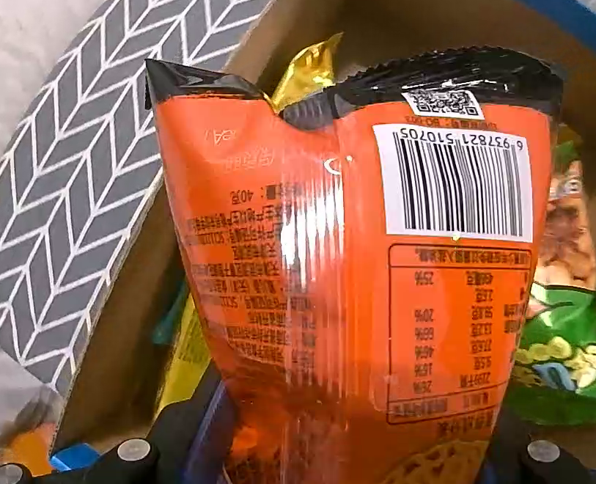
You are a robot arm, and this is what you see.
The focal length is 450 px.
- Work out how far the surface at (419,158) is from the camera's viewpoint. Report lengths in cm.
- 7.1 centimetres.
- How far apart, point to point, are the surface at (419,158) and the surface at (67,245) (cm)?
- 24.1 centimetres.
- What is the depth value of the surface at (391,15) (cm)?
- 25.0 centimetres.
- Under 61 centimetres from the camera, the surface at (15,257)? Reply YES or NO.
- YES.
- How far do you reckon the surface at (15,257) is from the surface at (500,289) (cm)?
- 27.7 centimetres.
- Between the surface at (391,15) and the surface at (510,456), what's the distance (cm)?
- 25.5 centimetres.
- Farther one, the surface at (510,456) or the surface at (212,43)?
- The surface at (212,43).
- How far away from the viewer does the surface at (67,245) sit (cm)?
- 25.0 centimetres.
